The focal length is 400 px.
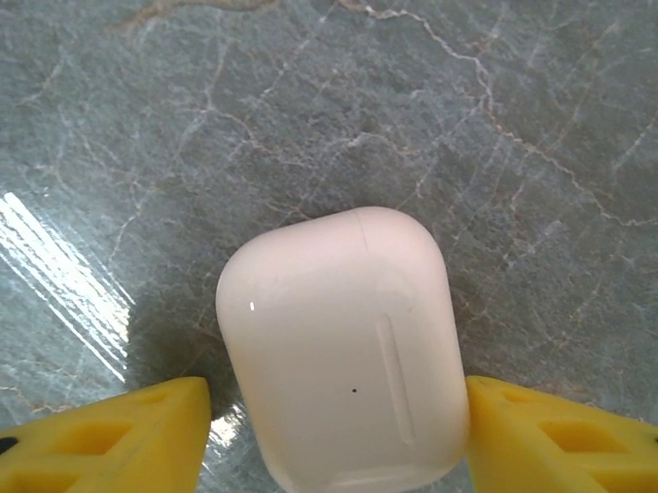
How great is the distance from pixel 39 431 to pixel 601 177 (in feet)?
0.40

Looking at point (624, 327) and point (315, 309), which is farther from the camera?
point (624, 327)

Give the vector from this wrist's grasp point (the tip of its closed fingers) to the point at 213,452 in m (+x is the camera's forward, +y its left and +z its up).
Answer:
(0.003, 0.029, -0.016)

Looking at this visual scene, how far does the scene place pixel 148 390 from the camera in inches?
3.15

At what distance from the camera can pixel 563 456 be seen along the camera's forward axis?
0.192ft

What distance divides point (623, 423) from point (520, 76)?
0.07 m

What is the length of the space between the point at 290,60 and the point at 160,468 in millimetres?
79

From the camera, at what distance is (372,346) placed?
0.234 feet

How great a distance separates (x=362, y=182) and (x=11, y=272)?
0.250 ft

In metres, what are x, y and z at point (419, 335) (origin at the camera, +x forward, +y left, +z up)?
(0.072, -0.015, -0.016)

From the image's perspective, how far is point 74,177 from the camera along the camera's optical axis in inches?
3.17

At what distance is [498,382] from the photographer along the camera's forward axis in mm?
85

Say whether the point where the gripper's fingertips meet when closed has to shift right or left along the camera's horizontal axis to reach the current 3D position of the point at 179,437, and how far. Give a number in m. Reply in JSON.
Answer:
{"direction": "left", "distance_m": 0.030}

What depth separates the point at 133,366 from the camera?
0.09 meters

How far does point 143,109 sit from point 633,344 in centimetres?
12.6

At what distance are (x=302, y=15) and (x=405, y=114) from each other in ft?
0.09

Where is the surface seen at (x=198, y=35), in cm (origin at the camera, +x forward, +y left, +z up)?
(7.7, 2.6, 4.0)

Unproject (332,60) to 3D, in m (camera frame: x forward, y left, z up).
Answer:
(0.080, 0.000, 0.037)

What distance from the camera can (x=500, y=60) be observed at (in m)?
0.08

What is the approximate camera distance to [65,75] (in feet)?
0.25

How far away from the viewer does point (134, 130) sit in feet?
0.26

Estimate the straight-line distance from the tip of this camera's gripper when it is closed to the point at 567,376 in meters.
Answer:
0.06
